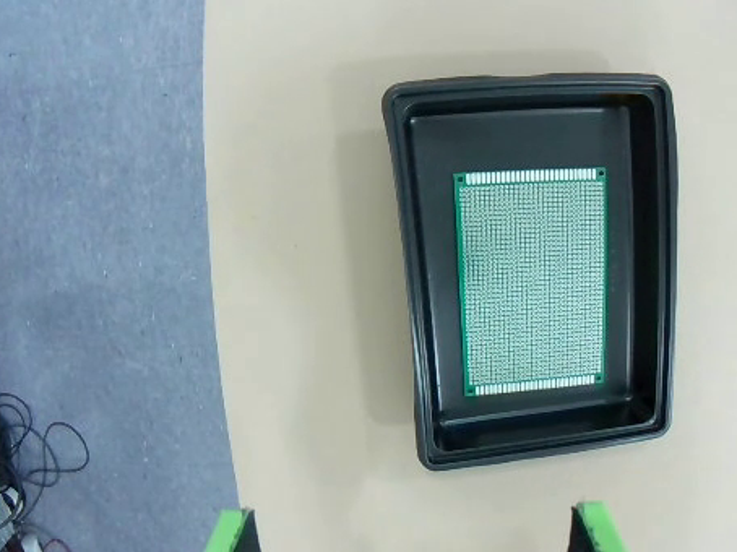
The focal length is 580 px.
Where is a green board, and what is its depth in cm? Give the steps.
Location: (531, 224)
Endpoints: (530, 171), (538, 390)
Size in pixels = √((538 − 530)² + (390 − 171)²) = 219 px
True size ≈ 11.9 cm
Depth = focal length × true size / size in pixels = 580 × 11.9 / 219 = 31.5 cm
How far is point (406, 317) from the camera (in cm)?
30.5
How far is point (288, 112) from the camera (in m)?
0.27
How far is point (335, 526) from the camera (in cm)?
34.2
